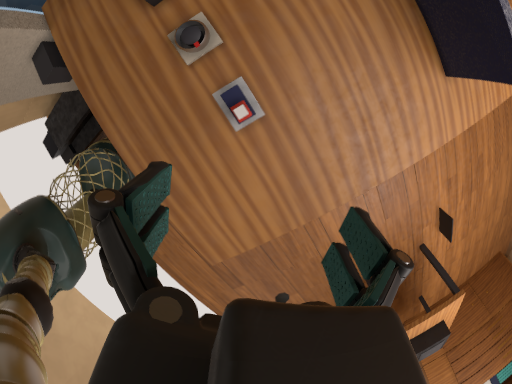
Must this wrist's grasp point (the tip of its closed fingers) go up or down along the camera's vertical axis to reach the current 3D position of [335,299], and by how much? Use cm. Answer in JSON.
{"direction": "down", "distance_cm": 4.9}

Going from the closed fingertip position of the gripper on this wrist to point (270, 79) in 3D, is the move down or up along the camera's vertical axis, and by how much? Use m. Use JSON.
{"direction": "up", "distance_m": 0.307}

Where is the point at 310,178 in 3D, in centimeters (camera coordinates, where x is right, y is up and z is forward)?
(16.2, 4.0, 62.6)

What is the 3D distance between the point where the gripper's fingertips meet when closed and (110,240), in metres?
0.089

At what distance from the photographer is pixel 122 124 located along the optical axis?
54.6cm

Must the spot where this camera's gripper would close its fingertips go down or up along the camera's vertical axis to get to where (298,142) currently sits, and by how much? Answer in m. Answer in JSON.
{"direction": "up", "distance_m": 0.155}

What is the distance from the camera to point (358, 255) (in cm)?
10.8

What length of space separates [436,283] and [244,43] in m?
3.574

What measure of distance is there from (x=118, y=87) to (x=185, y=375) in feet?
2.291

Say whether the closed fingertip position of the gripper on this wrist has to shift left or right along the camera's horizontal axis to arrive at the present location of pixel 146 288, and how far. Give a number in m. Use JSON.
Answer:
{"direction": "left", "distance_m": 0.031}

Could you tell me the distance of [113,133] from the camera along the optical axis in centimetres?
55.6

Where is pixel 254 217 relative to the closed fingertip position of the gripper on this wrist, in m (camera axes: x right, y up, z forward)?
(-0.005, -0.063, 0.551)

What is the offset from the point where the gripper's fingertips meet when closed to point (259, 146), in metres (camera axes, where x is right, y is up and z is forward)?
(0.010, 0.143, 0.449)

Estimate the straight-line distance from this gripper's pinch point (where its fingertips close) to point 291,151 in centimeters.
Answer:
48.4

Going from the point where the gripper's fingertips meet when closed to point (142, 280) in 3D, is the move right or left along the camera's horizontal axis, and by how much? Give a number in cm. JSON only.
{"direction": "left", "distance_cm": 3.3}

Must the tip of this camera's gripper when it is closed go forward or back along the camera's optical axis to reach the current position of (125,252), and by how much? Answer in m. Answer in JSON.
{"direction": "back", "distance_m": 0.078}

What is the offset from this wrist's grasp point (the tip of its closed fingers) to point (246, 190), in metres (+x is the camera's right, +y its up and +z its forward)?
(-0.028, 0.022, 0.509)

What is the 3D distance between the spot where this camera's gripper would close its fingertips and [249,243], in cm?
62.1

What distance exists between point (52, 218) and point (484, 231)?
4291 millimetres

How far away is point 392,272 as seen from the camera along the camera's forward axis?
78mm
